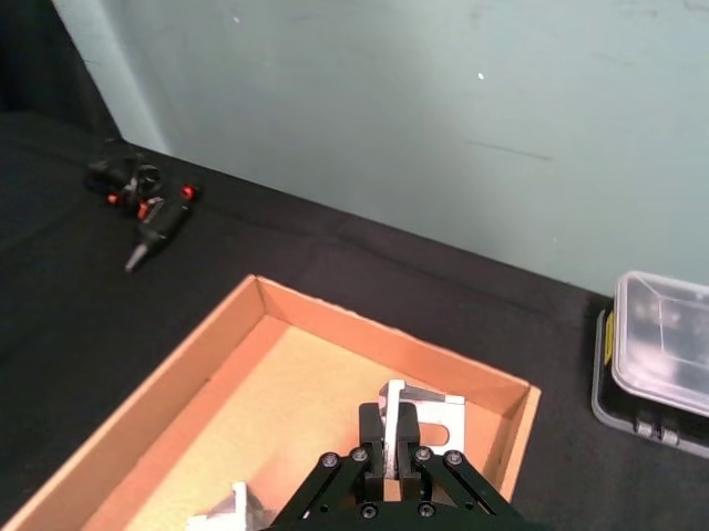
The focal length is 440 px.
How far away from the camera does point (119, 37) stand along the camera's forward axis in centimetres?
85.5

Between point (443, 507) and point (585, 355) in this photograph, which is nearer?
point (443, 507)

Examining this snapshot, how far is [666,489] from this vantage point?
238mm

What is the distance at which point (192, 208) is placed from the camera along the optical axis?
17.27 inches

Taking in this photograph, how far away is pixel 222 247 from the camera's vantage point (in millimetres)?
395

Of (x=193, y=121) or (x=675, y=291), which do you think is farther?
(x=193, y=121)

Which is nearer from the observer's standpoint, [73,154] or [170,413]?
[170,413]

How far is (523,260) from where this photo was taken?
696 millimetres

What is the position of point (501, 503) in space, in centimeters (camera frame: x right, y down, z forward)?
(4.0, 6.4, 11.6)

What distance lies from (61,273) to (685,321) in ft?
1.542

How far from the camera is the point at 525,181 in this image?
60.1cm

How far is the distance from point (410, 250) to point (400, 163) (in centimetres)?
34.8

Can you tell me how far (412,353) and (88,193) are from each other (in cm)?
39.7

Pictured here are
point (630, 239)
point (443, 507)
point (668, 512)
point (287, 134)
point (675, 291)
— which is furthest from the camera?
point (287, 134)

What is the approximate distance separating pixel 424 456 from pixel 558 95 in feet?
1.654

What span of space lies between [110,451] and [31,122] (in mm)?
554

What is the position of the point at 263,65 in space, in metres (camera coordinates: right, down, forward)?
(-0.149, -0.330, 0.713)

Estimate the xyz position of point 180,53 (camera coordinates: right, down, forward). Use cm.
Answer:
(-32.0, -39.3, 79.7)

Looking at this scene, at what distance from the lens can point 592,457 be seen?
0.252m

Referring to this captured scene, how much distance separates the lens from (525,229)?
0.654m

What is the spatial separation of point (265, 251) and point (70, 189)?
0.836 feet

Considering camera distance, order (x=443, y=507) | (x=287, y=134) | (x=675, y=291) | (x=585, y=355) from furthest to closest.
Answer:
(x=287, y=134), (x=585, y=355), (x=675, y=291), (x=443, y=507)

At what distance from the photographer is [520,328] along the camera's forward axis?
0.320 metres
